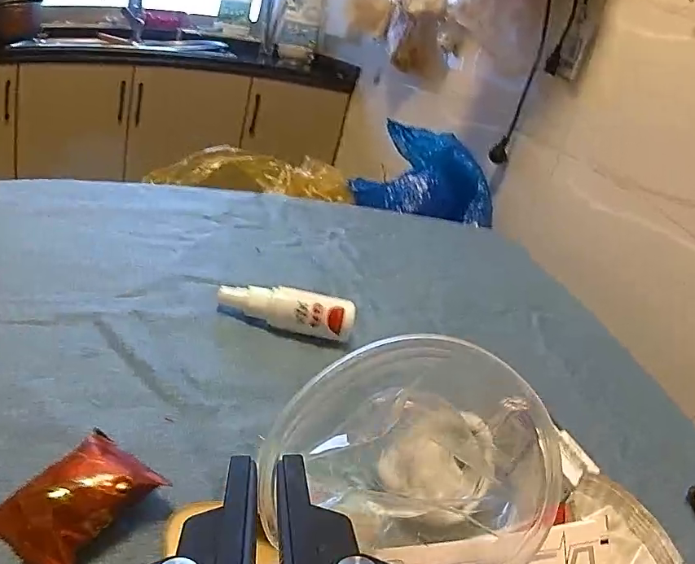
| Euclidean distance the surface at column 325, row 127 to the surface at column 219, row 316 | 141.8 cm |
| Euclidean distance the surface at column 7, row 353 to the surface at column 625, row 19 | 90.9 cm |
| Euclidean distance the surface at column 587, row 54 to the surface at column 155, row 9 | 170.4 cm |
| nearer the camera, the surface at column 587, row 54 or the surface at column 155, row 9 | the surface at column 587, row 54 |
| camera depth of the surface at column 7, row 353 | 25.0 cm |
